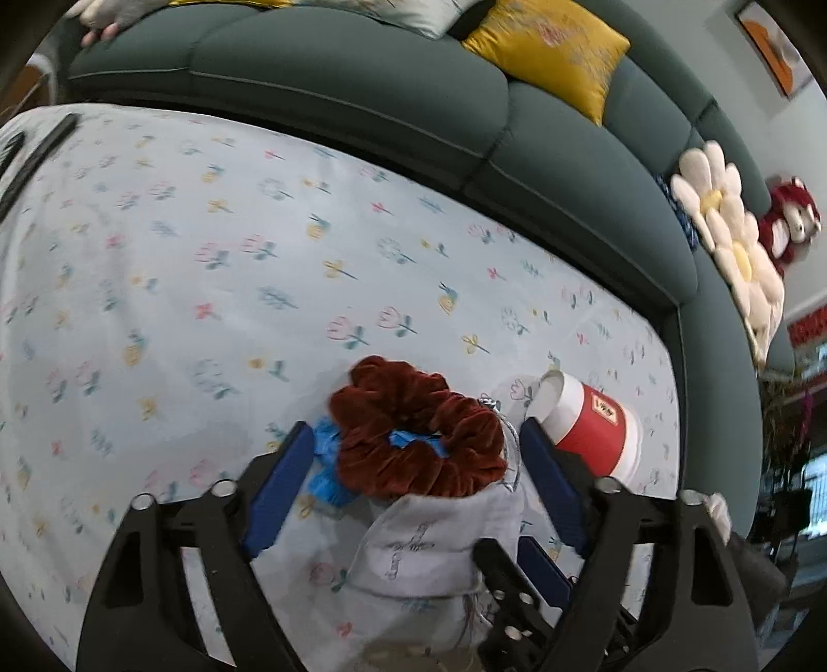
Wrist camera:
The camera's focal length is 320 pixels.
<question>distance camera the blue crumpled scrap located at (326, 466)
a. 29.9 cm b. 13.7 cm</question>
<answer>b.</answer>
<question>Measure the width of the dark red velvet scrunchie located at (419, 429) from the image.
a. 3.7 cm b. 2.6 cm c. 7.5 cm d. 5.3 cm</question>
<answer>c.</answer>
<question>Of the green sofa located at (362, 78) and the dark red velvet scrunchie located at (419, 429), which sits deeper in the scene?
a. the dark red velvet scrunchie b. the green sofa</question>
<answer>b.</answer>
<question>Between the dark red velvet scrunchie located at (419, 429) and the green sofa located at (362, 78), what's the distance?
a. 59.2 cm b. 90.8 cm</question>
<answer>a.</answer>
